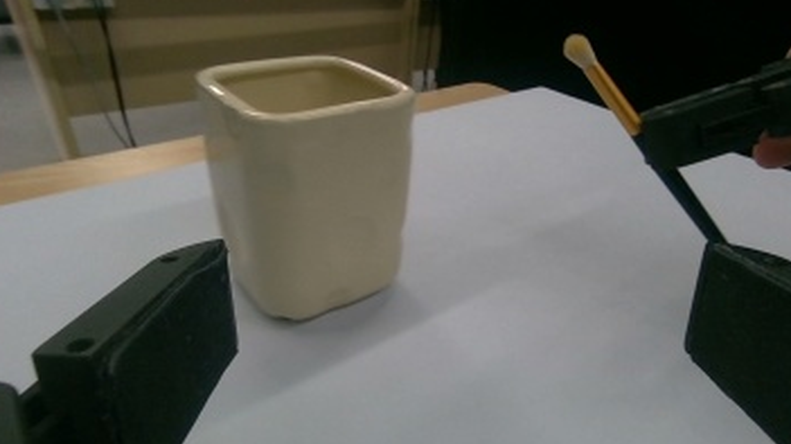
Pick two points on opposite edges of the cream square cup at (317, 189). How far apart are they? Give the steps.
Real size ≈ 13.0 cm
Endpoints: (301, 57), (332, 307)
Size in the image = √((332 − 301)² + (307 − 57)²) = 252 px
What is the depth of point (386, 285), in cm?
26.7
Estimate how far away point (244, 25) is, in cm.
146.9
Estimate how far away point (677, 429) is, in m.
0.214
